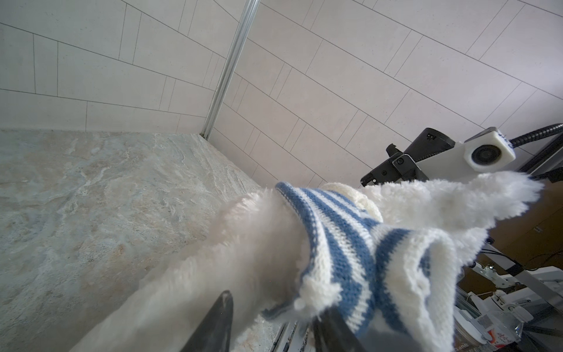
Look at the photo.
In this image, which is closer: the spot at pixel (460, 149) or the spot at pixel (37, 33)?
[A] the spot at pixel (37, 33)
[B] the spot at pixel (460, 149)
B
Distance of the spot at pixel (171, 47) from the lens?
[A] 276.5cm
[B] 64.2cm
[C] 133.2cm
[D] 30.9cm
B
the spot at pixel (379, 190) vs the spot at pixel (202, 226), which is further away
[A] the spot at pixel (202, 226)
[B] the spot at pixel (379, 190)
A
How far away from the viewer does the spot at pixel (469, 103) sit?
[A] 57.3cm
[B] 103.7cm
A
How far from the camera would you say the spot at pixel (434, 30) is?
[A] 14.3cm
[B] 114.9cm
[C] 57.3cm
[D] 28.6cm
C
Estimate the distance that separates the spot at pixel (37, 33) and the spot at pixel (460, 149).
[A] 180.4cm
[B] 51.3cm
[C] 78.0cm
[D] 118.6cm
C
